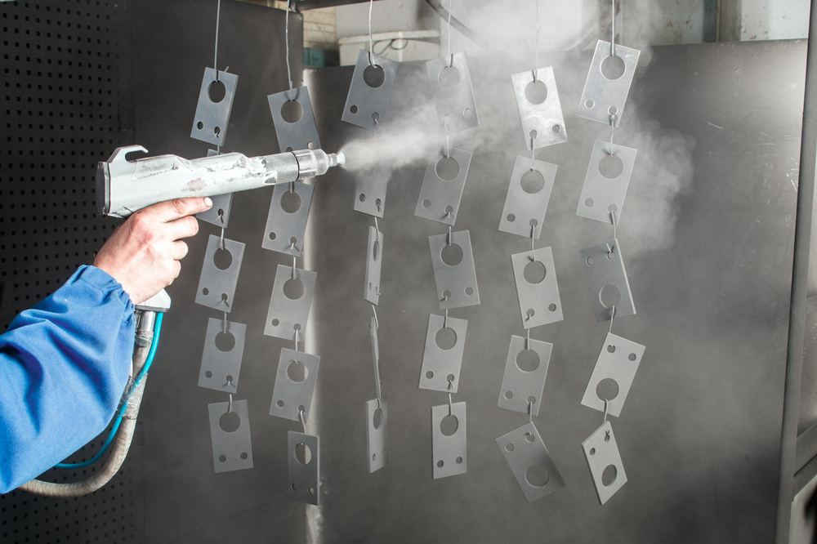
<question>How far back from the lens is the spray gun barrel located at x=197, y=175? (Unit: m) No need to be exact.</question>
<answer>1.10m.</answer>
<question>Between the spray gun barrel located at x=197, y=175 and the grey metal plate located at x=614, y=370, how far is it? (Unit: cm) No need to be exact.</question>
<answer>69cm.</answer>
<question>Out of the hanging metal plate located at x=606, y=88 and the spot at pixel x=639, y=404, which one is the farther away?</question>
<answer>The spot at pixel x=639, y=404.</answer>
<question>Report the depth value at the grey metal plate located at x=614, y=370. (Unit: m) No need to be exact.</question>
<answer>1.21m.</answer>
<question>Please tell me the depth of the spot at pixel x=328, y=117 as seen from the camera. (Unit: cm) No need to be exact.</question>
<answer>160cm.</answer>
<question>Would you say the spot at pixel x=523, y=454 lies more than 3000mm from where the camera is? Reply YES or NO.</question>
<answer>NO.</answer>
